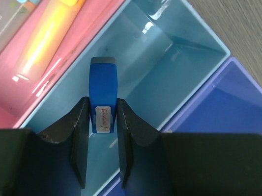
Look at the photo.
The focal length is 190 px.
- Could you tell me the width of the small dark-blue block at pixel 103,88, in millimeters? Leave out the unit.
= 18
- From where this photo was taken, how far away is the violet-blue bin at pixel 229,103, in millimeters? Leave out the unit.
= 185
- Figure out the length of the small dark-blue block at pixel 103,88. Answer in millimeters. Leave out the unit.
= 54
